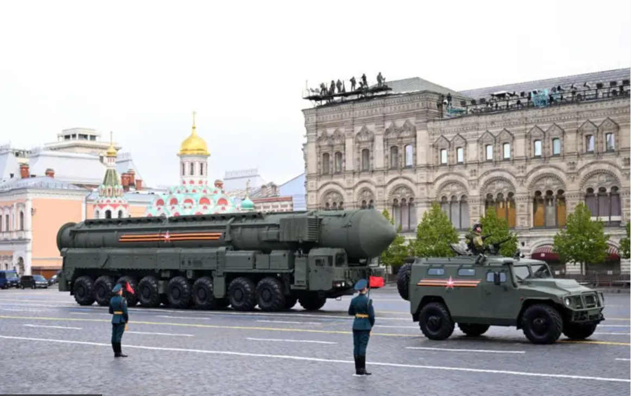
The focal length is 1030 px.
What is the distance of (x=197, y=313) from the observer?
33969 millimetres

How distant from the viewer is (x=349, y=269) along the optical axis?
1304 inches

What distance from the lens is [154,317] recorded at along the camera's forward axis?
31.6 metres

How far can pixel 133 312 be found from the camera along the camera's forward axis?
34.4m

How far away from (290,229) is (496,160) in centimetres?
3484

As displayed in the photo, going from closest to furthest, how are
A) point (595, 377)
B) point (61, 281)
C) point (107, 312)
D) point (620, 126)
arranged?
point (595, 377), point (107, 312), point (61, 281), point (620, 126)

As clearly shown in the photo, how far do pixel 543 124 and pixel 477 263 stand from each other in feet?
144

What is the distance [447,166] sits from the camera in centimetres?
6906

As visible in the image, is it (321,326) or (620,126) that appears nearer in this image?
(321,326)

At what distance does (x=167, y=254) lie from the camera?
37.5 meters

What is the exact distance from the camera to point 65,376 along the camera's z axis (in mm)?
16844

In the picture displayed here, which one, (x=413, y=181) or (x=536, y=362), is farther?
(x=413, y=181)

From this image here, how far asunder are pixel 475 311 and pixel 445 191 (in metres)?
48.1

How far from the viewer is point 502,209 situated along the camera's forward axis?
67188 millimetres

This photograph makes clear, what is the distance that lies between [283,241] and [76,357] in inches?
599

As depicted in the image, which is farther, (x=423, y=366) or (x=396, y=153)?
(x=396, y=153)

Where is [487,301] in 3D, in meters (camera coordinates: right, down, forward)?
(3.66, 2.22, 21.84)

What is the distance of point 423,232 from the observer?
6562cm

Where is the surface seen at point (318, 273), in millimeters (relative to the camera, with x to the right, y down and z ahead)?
(96, 2423, 33031)

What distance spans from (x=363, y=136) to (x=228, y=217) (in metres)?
36.8

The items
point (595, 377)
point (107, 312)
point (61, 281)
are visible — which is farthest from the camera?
point (61, 281)

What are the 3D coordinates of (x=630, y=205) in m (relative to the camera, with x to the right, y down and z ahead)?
(18.85, 0.47, 61.41)

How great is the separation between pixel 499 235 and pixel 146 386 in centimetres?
4878
